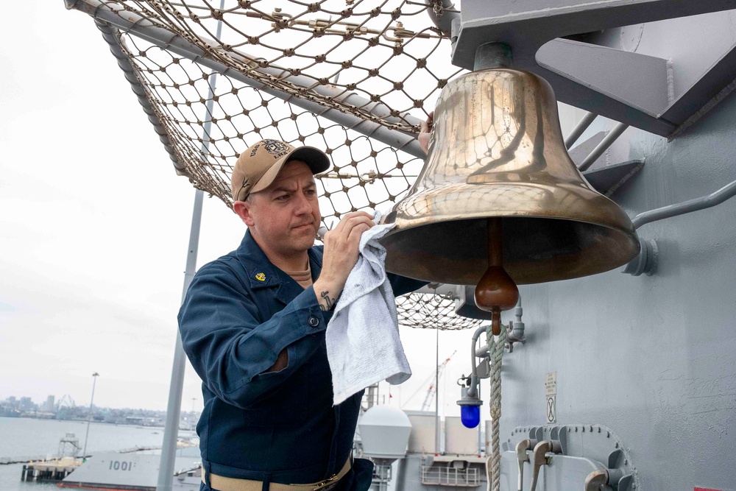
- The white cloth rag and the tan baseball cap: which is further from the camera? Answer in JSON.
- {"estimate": "tan baseball cap"}
